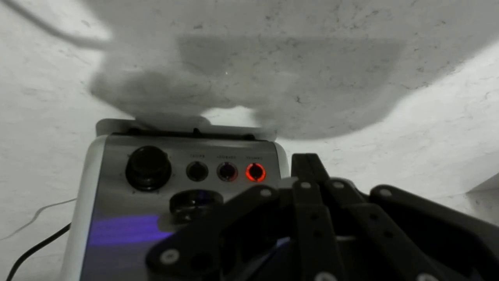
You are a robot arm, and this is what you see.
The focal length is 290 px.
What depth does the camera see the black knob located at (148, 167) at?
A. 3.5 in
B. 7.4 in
B
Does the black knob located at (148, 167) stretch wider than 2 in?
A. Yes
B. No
B
